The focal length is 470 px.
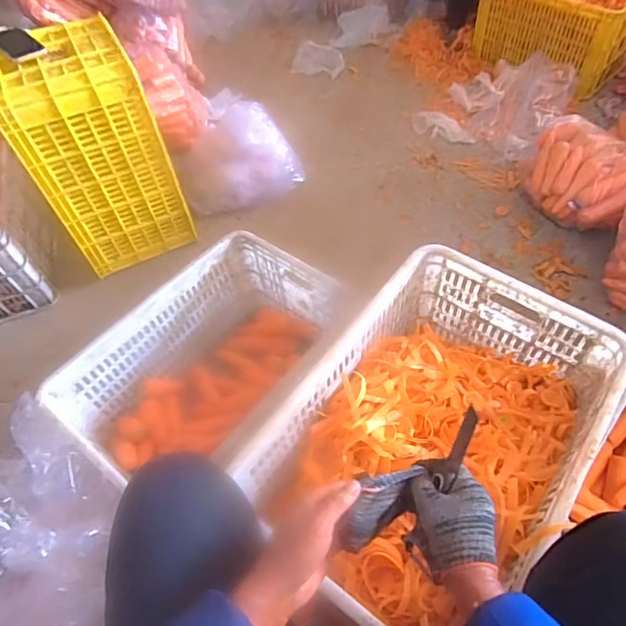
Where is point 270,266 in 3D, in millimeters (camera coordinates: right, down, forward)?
(-95, -105, 1085)

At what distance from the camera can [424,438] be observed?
2.678 ft

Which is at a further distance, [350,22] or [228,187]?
[350,22]

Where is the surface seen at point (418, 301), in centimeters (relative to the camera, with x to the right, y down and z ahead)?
(23.8, -2.5, 104.9)

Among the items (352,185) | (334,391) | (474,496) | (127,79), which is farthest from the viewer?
(352,185)

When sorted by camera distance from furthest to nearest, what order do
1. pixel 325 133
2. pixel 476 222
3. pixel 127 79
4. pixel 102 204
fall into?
pixel 325 133 > pixel 476 222 > pixel 102 204 > pixel 127 79

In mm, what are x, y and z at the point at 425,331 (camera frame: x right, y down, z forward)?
(244, 40, 1001)

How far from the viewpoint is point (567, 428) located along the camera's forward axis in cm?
82.1

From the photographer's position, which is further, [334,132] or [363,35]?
[363,35]

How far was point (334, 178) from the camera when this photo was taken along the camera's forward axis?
1590 mm

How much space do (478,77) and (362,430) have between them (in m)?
1.670

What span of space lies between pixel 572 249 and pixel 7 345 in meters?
1.600

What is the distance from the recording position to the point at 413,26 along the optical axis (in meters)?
2.127

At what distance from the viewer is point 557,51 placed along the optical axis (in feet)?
5.713

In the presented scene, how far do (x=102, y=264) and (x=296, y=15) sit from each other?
5.249 feet

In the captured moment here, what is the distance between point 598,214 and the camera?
1240 millimetres

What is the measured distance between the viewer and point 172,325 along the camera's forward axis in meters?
1.041

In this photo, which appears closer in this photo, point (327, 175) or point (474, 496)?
point (474, 496)

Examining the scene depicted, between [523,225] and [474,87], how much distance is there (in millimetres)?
704

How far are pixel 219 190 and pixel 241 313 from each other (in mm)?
495

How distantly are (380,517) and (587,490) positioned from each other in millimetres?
591

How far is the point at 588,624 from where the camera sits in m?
0.474

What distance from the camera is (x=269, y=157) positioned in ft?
4.846
